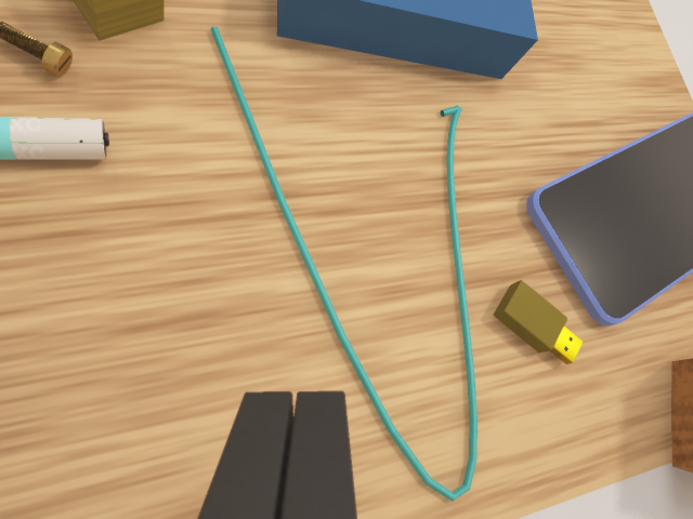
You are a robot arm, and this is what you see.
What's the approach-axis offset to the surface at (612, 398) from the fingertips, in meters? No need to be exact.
Estimated 0.11 m.

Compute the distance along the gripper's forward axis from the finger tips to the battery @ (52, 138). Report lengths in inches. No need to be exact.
Around 4 in to go.

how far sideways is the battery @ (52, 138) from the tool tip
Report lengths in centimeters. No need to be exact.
That's 9 cm left.

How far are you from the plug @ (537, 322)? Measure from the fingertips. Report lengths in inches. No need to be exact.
Distance is 6 in.

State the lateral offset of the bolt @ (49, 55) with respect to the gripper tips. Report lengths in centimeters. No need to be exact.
Approximately 10 cm left.

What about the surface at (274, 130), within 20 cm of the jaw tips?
Yes

